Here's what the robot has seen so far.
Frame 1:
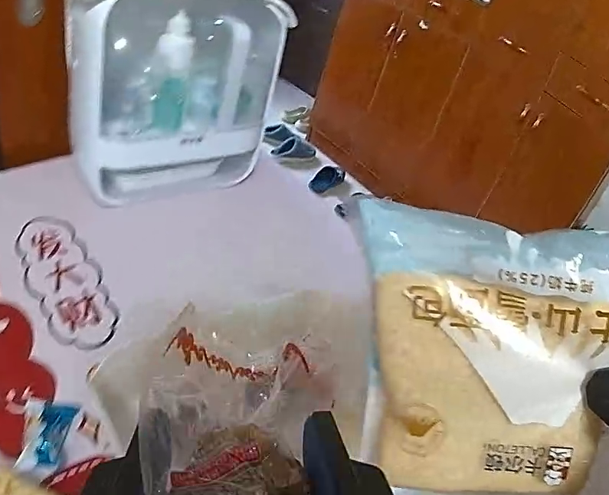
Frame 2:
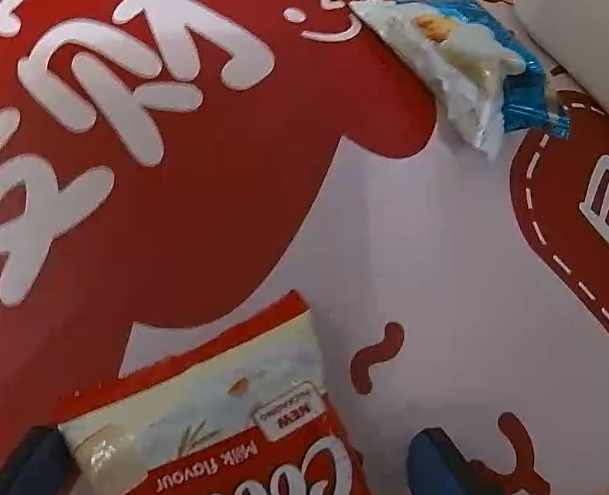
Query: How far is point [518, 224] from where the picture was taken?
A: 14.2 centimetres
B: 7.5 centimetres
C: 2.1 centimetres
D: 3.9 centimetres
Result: A
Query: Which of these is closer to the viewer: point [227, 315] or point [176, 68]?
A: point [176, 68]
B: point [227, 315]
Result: B
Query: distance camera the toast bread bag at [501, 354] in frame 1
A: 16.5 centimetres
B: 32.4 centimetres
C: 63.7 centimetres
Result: A
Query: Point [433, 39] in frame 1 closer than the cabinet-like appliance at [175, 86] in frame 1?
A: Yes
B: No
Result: B
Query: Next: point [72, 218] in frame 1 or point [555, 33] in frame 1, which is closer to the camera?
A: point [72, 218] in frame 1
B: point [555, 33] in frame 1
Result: A
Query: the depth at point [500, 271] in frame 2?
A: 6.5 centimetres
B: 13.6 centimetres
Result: B
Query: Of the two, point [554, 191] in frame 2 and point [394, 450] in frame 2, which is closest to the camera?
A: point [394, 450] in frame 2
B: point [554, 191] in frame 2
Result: A
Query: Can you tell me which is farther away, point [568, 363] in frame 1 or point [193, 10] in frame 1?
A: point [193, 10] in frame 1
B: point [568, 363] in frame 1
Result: A
